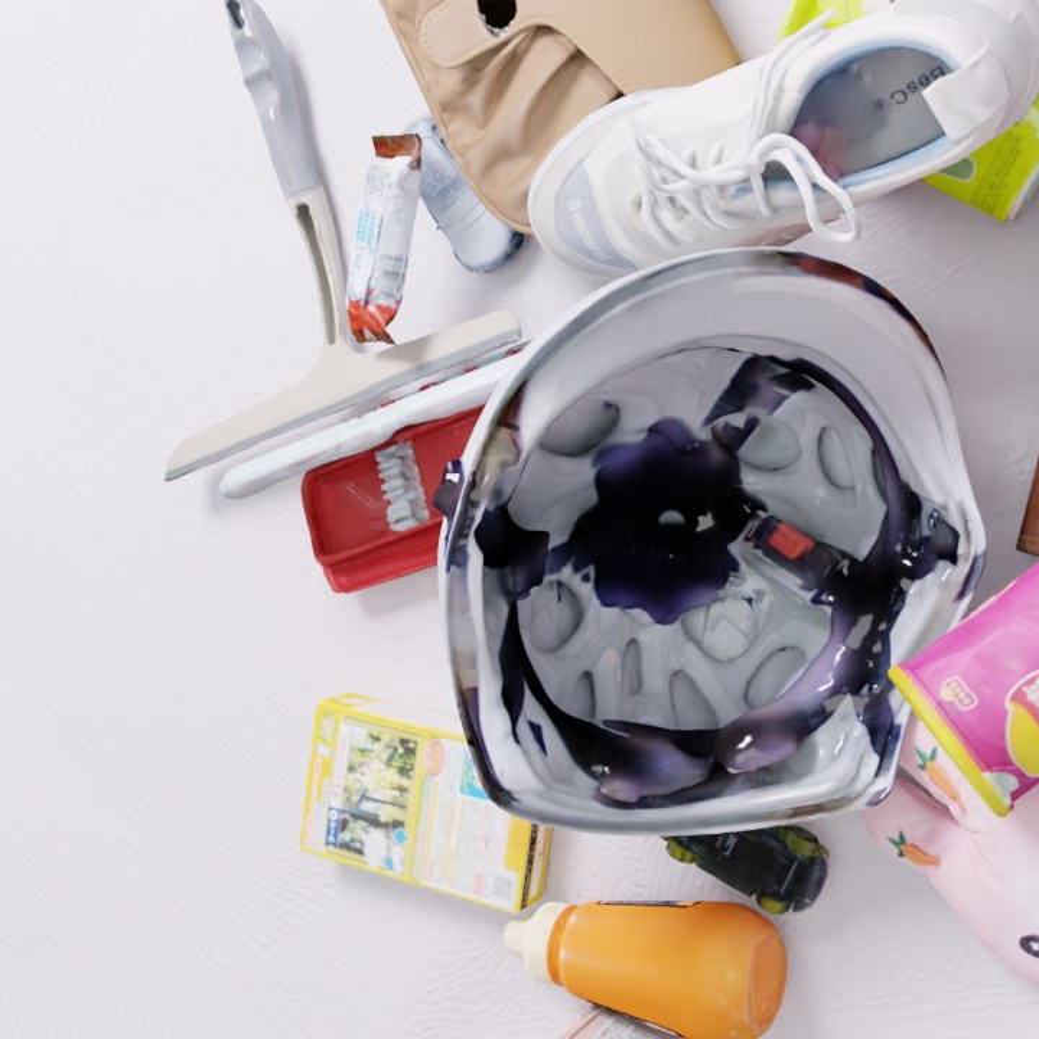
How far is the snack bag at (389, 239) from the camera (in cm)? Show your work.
Opposite edges: (401, 133), (365, 343)
Real span: about 10.6 cm
Span in the image = sqrt((401 - 365)^2 + (343 - 133)^2) = 213 px
Focal length: about 1320 px
Distance = focal length * real span / span in the image = 1320 * 10.6 / 213 = 65.7 cm
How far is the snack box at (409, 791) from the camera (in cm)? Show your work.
Opposite edges: (309, 765), (549, 838)
Real span: about 13.5 cm
Span in the image = sqrt((549 - 309)^2 + (838 - 765)^2) = 251 px
Distance = focal length * real span / span in the image = 1320 * 13.5 / 251 = 71.0 cm
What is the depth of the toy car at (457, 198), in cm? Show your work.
Opposite edges: (404, 131), (506, 263)
Real span: about 8.8 cm
Span in the image = sqrt((506 - 404)^2 + (263 - 131)^2) = 167 px
Distance = focal length * real span / span in the image = 1320 * 8.8 / 167 = 69.6 cm
